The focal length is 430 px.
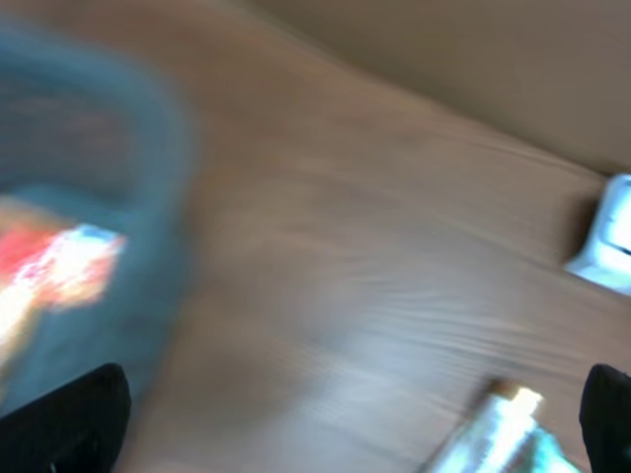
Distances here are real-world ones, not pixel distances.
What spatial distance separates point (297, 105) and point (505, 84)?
272mm

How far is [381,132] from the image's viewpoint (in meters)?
0.58

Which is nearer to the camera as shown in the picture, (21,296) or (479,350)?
(21,296)

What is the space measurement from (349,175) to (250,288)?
7.56 inches

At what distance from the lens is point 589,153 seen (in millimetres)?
557

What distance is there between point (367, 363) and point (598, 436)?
1.405 ft

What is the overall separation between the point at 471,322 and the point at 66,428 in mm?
503

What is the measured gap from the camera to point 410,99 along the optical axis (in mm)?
599

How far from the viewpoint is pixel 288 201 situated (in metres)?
0.55

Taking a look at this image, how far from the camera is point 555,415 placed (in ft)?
1.61

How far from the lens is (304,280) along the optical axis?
519 millimetres

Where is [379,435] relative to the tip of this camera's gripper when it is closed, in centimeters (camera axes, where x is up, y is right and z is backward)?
(-19.0, 6.6, -37.9)

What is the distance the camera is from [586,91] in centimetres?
47.5

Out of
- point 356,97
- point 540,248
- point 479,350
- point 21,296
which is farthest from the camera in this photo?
point 356,97

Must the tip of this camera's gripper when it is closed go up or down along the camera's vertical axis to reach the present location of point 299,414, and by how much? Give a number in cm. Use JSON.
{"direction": "down", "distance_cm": 16.4}

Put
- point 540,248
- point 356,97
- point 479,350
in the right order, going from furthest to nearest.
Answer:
point 356,97, point 540,248, point 479,350

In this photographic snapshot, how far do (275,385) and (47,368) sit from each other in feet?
0.76

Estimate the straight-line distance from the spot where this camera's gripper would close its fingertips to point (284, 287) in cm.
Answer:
42.3

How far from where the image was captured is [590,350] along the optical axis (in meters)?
0.51

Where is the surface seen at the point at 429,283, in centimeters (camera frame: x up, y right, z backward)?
(-5.8, 14.3, -52.6)

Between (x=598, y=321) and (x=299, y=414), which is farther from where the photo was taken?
(x=598, y=321)

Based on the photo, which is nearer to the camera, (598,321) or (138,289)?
(138,289)

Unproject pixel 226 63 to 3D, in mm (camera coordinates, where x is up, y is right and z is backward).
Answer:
(237, -120, -596)

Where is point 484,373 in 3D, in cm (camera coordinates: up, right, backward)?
(-16.6, 20.4, -49.9)

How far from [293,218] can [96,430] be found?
1.505 feet

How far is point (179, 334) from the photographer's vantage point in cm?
49.1

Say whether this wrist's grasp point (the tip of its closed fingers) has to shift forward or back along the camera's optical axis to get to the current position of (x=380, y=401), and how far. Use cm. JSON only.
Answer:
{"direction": "forward", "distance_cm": 39.0}
